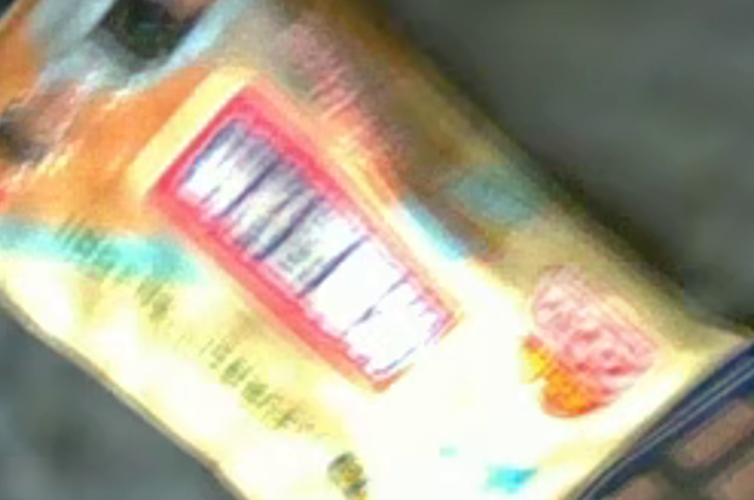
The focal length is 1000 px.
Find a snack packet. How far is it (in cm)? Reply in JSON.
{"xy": [196, 169], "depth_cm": 25.8}
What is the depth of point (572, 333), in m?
0.273
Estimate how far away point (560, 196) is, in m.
0.287
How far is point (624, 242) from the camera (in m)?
0.295
